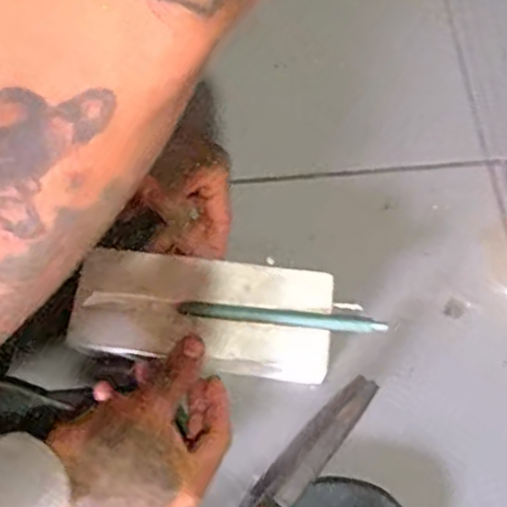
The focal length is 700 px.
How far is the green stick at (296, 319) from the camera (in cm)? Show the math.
Edge pixels: (178, 309), (387, 325)
Physical span ≈ 14.6 cm
Apparent span = sqrt((387 - 178)^2 + (325 - 309)^2) = 210 px
Distance = focal length * physical span / apparent span = 700 * 14.6 / 210 = 48.7 cm
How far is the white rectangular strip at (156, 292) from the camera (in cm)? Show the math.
Edge pixels: (74, 298), (329, 333)
Physical span ≈ 18.2 cm
Apparent span = sqrt((329 - 74)^2 + (333 - 298)^2) = 257 px
Distance = focal length * physical span / apparent span = 700 * 18.2 / 257 = 49.6 cm
